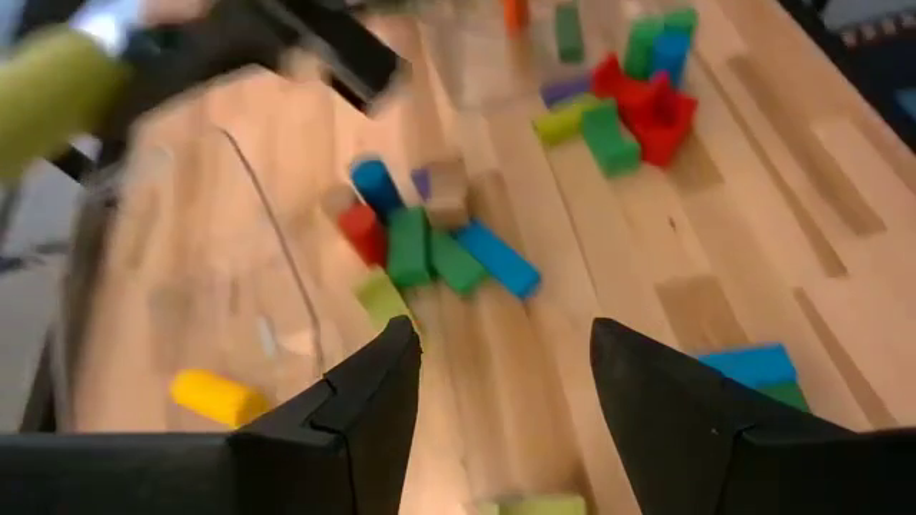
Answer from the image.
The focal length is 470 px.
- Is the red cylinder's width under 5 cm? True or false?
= true
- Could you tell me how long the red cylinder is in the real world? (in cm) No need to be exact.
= 5
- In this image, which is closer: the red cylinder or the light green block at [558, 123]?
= red cylinder
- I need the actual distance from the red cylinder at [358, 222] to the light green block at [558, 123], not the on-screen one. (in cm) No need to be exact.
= 21
